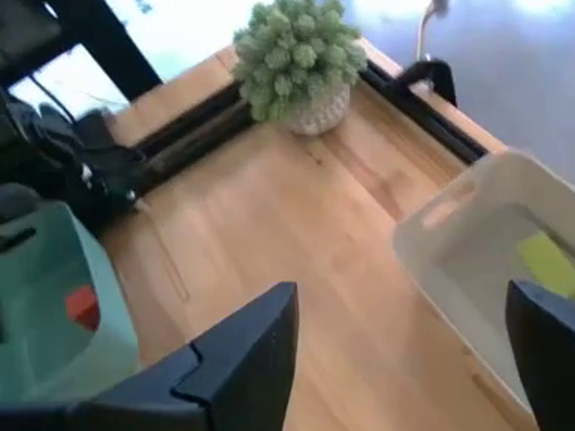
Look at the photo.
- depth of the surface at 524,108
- It's roughly 62.1 inches from the lens.
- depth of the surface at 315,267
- It's roughly 18.9 inches from the lens.
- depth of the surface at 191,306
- It's roughly 19.9 inches from the lens.
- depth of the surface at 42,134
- It's roughly 20.7 inches from the lens.
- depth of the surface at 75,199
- It's roughly 22.9 inches from the lens.
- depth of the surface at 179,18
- It's roughly 100.9 inches from the lens.
